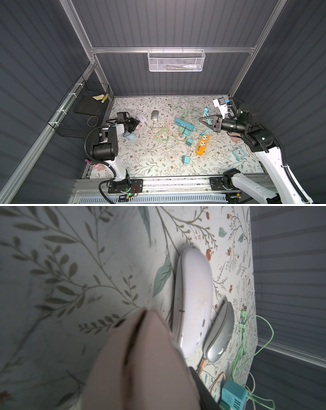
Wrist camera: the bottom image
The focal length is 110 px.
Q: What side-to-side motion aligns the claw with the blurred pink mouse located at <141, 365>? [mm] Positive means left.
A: +12
